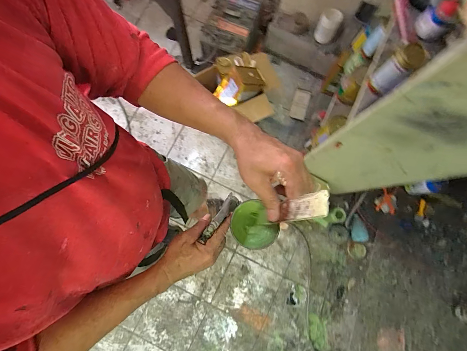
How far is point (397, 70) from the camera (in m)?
0.581
